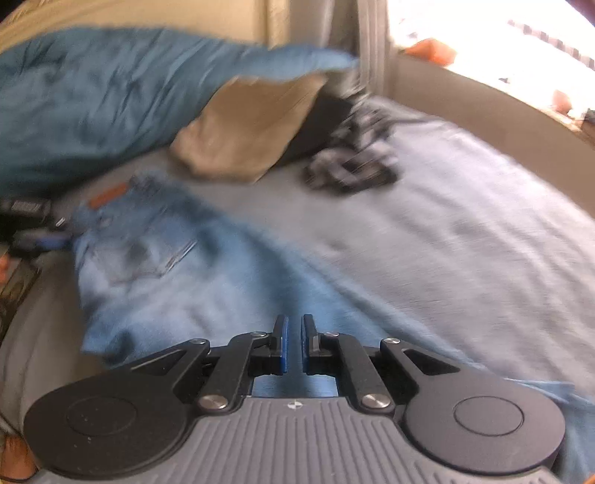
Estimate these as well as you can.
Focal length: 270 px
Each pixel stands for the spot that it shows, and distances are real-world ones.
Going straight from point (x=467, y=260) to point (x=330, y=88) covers 0.371 metres.
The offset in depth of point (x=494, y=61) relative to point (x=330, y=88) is 0.691 metres.
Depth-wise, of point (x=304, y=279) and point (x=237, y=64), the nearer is point (x=304, y=279).
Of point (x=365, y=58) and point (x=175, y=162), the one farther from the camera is point (x=365, y=58).
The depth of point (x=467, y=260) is 0.290 metres.
